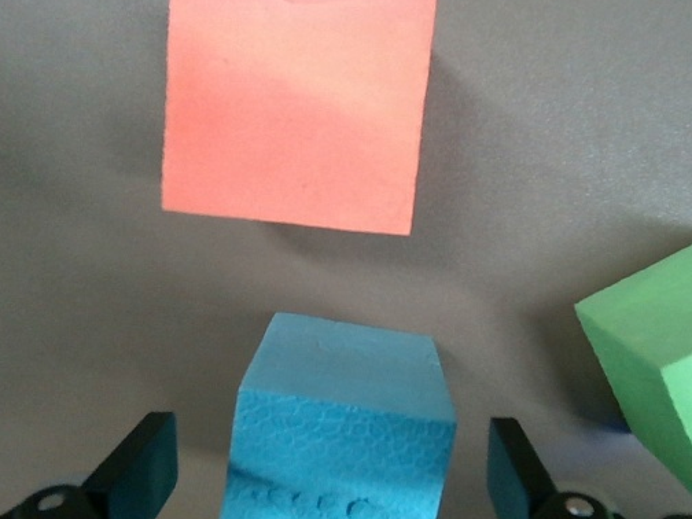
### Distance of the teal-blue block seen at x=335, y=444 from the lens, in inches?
5.4 in

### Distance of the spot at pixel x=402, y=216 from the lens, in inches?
5.0 in

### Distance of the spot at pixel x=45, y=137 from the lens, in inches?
7.4 in

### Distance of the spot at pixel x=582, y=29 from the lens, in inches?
6.7 in

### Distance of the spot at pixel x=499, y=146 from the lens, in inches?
7.0 in

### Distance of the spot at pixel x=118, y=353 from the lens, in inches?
8.0 in

